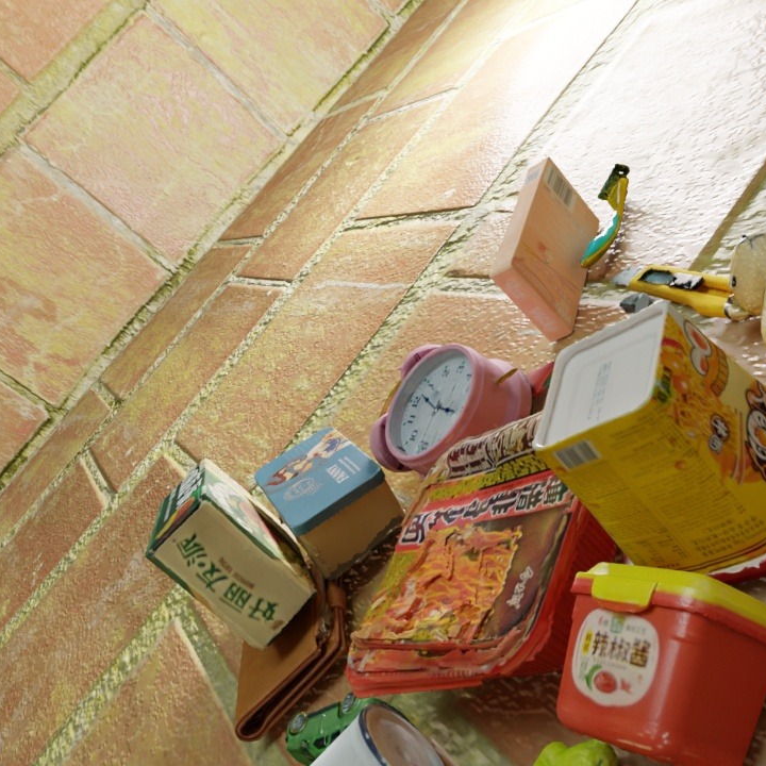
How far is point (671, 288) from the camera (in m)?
0.714
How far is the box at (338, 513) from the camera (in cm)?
82.1
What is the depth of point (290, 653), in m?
0.747
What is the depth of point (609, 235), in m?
0.850
